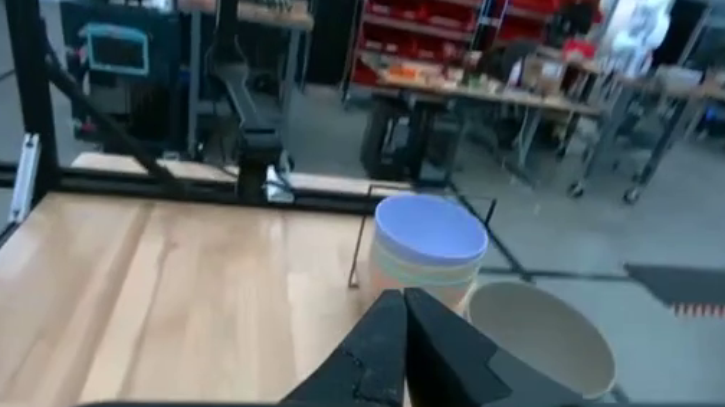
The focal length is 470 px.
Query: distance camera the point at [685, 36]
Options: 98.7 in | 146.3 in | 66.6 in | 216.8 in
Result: 216.8 in
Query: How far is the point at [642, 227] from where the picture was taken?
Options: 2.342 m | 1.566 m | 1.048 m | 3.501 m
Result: 3.501 m
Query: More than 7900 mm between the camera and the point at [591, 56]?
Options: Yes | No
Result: No
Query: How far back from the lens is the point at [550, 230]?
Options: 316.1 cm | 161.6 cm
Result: 316.1 cm
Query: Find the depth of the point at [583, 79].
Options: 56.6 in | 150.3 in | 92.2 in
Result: 150.3 in
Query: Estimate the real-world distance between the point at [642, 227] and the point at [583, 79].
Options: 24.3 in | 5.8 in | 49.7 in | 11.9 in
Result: 49.7 in
